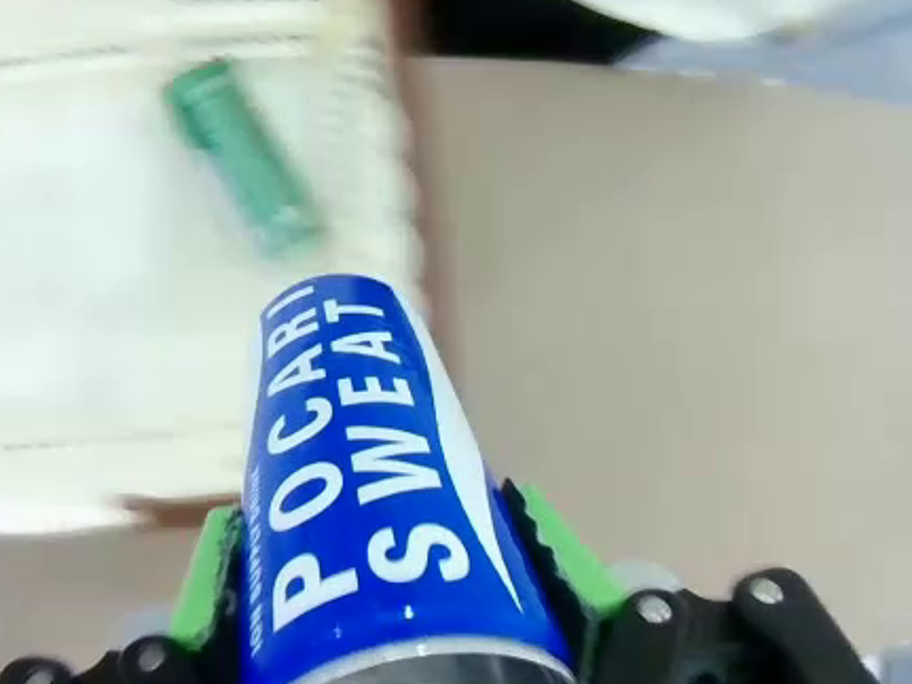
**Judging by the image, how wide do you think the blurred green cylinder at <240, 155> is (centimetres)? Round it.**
4 cm

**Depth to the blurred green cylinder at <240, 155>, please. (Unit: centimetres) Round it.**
46 cm

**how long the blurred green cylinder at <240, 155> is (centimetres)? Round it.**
13 cm

